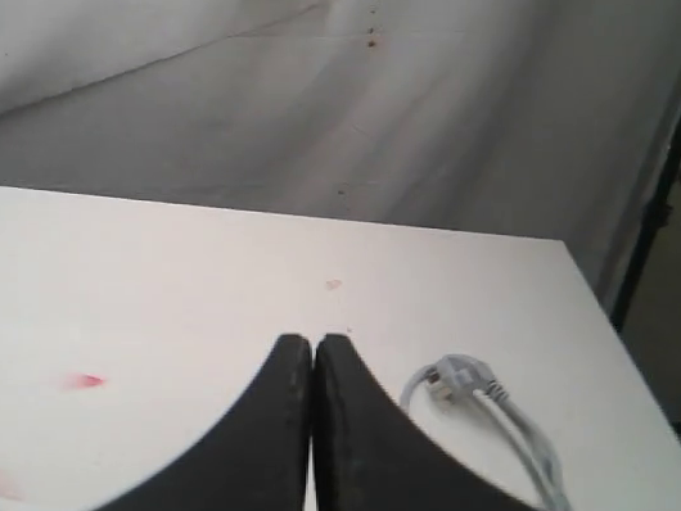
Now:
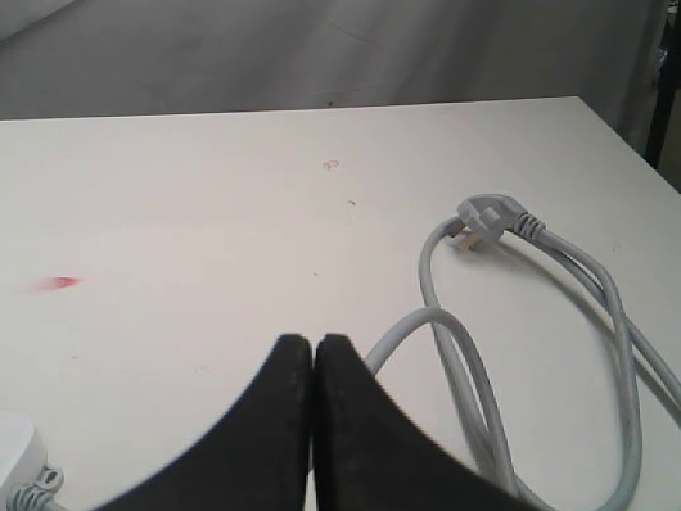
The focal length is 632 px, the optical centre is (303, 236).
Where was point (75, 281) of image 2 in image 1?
[97, 383]
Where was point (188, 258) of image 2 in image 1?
[198, 371]
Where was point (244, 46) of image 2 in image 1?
[268, 133]
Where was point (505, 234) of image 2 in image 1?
[476, 391]
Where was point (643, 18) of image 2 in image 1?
[634, 159]
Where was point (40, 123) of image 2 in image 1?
[76, 200]
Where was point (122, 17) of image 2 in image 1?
[161, 94]
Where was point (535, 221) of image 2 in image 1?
[501, 390]
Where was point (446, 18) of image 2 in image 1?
[455, 135]
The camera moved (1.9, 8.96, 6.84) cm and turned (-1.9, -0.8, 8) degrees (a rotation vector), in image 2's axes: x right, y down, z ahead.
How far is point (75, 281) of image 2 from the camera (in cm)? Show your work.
Match in image 1: (97, 383)
Lens distortion: small
Corrected for the turn = (97, 383) rotated by (1.9, 0.8, -8) degrees = (129, 387)
Parallax in y = 387 - 281 = 106 px
Pixels from centre = 387 - 236 = 151 px
Depth = (focal length · move down - pixels from centre · move ahead) / parallax = (632 · 8.96 - 151 · 6.84) / 106 = (5662.72 - 1032.84) / 106 = 4629.88 / 106 = 43.7 cm
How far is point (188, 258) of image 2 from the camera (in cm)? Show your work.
Match in image 1: (198, 371)
Lens distortion: small
Corrected for the turn = (198, 371) rotated by (1.9, 0.8, -8) degrees = (226, 362)
Parallax in y = 362 - 258 = 104 px
Pixels from centre = 362 - 236 = 126 px
Depth = (focal length · move down - pixels from centre · move ahead) / parallax = (632 · 8.96 - 126 · 6.84) / 104 = (5662.72 - 861.84) / 104 = 4800.88 / 104 = 46.2 cm
